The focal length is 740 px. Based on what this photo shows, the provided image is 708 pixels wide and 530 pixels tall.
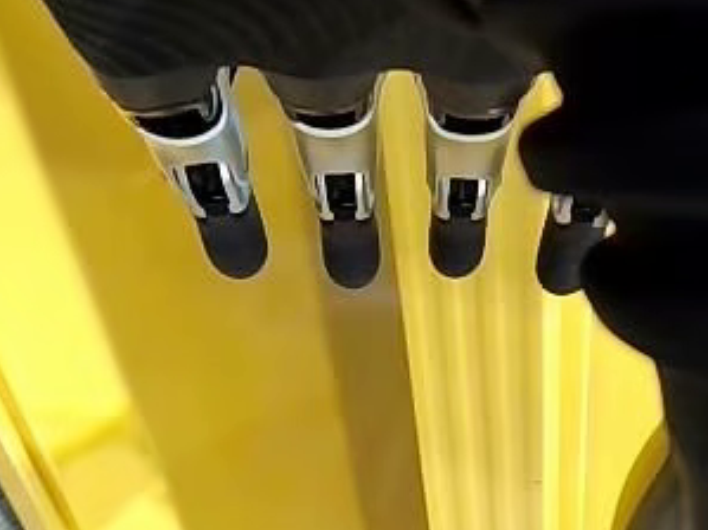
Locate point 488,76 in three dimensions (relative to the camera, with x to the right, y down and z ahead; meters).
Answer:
(0.017, -0.023, 0.099)

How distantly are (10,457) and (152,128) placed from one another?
1.254 ft

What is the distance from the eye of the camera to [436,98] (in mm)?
126

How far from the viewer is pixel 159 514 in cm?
50.9

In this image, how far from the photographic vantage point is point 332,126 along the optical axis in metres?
0.140

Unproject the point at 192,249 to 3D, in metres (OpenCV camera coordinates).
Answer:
(-0.108, -0.008, 0.520)

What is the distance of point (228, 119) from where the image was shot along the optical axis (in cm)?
12.8

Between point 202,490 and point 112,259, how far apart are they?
0.183 m

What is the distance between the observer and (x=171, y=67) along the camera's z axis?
96mm

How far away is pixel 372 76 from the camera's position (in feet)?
0.396

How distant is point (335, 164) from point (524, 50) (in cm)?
8.5

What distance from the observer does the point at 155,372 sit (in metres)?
0.503

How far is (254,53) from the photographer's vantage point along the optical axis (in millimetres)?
91

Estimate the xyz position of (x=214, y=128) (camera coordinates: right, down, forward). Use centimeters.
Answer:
(-2.2, -2.1, 12.7)

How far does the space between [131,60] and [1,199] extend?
37.6cm

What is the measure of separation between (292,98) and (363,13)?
4.2cm

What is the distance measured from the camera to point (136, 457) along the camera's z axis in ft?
1.622

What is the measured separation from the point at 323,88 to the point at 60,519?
435 millimetres
